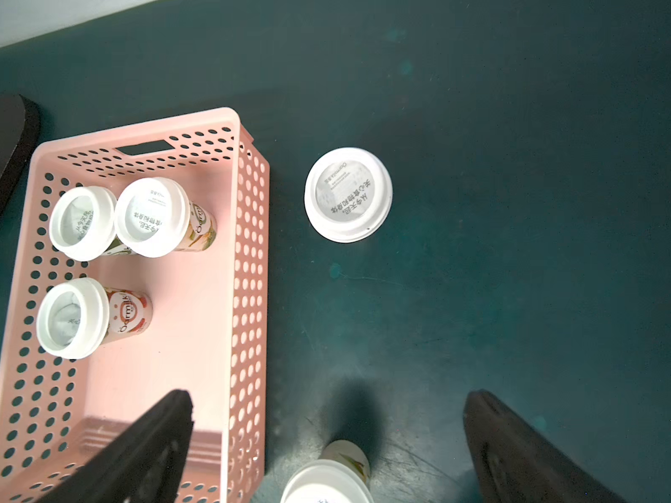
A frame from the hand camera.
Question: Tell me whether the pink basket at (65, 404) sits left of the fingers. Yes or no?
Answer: Yes.

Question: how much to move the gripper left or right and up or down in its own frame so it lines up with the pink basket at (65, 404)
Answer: The sideways and vertical offset from the gripper's axis to the pink basket at (65, 404) is 299 millimeters to the left and 212 millimeters down.

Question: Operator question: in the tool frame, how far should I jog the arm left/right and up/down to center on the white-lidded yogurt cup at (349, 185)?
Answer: Shift 22 millimeters to the right and 27 millimeters up.

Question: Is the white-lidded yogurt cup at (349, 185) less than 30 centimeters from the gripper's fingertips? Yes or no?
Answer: Yes.

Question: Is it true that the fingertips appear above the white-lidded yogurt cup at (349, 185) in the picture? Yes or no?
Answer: No.

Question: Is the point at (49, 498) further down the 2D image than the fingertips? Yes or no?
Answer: Yes.

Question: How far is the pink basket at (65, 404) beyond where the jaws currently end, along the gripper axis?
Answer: That'd be 154 millimeters.

